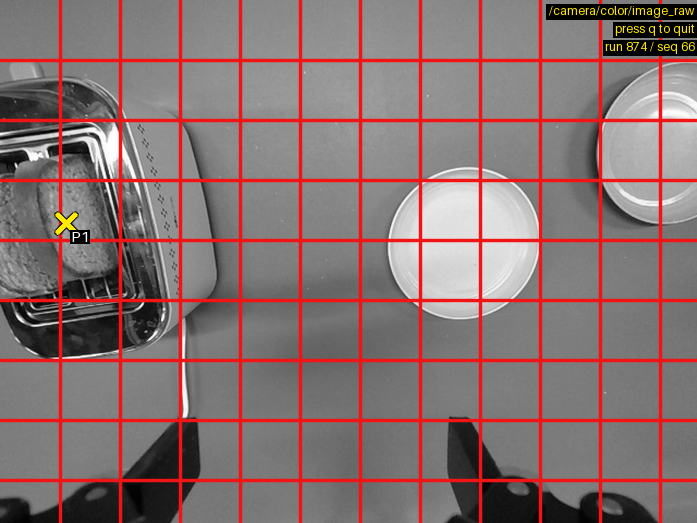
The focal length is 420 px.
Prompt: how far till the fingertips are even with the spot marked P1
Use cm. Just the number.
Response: 18.6

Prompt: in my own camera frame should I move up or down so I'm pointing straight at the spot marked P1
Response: up

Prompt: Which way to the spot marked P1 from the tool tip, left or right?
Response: left

